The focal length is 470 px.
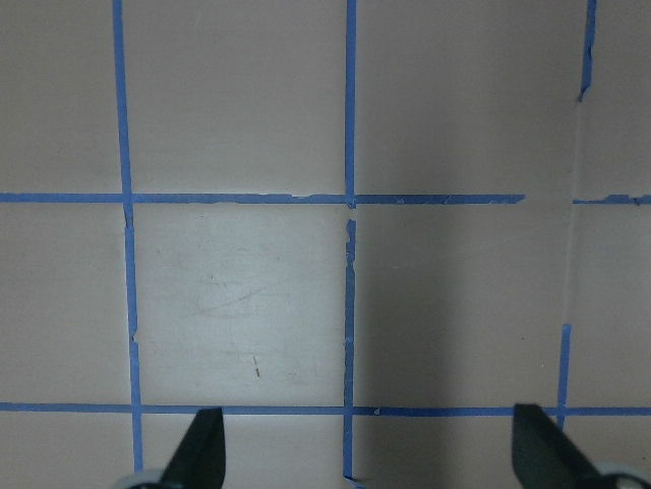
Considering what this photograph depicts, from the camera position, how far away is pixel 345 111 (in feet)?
1.625

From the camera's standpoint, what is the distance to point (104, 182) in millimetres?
507

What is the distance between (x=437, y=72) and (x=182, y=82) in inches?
10.48

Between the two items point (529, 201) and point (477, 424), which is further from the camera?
point (477, 424)

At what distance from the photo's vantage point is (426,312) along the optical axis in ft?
1.711

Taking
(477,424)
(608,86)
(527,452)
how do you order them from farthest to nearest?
1. (477,424)
2. (608,86)
3. (527,452)

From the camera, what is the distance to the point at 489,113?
1.621 ft

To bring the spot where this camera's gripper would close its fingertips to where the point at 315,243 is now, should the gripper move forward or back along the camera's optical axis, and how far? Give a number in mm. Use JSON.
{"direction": "forward", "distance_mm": 353}

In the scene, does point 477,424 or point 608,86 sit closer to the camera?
point 608,86

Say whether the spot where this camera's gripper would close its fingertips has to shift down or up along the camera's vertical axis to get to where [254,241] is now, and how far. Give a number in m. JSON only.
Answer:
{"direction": "up", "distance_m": 0.062}

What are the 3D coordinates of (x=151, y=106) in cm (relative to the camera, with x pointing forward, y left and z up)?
(49.6, 18.7, 14.7)

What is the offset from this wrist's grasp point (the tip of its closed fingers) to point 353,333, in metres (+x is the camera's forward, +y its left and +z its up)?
(0.365, -0.016, -0.040)

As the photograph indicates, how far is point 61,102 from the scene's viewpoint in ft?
1.630

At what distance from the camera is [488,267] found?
514 mm

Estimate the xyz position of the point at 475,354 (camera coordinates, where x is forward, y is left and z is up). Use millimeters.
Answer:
(527, -164, -120)

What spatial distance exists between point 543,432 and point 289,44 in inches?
17.93

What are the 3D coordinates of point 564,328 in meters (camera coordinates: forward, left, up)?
(0.522, -0.261, -0.091)

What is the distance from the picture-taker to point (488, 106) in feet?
1.618

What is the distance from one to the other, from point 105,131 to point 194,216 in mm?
129

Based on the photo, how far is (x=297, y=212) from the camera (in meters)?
0.509

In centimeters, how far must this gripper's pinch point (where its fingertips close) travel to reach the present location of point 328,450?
42.2

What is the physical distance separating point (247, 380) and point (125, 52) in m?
0.375

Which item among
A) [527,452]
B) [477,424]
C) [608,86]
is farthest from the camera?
[477,424]

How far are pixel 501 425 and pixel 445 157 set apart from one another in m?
0.309

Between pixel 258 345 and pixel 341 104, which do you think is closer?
pixel 341 104

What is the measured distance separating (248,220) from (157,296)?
0.134 m

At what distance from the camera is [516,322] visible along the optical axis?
1.712ft
